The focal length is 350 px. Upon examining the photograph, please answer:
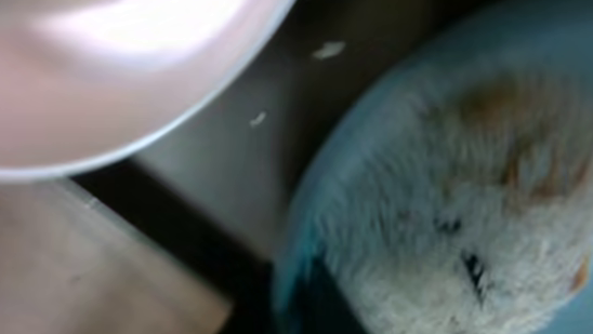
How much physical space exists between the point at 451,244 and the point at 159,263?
0.105m

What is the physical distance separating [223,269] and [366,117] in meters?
0.073

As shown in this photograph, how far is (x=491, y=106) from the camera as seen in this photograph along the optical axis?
0.112 metres

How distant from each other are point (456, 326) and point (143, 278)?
11.8cm

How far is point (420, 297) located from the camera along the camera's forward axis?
131mm

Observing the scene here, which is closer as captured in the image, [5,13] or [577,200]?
[5,13]

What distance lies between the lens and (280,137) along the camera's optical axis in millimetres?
109

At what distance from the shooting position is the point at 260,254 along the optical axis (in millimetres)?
123

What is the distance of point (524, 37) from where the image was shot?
4.15 inches

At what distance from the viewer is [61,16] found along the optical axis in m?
0.092

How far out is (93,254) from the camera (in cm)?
12.3

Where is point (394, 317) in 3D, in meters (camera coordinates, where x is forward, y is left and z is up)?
(0.131, -0.036, -0.055)

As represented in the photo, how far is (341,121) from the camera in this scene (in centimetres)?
11.0

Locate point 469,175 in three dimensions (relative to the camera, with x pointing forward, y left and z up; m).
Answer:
(0.120, -0.058, -0.003)

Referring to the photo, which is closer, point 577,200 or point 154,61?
point 154,61

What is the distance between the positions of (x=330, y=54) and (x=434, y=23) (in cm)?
3.1

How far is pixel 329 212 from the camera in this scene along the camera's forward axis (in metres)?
0.115

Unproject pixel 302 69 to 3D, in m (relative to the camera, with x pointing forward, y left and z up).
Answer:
(0.102, -0.002, 0.029)

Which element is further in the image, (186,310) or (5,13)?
(186,310)
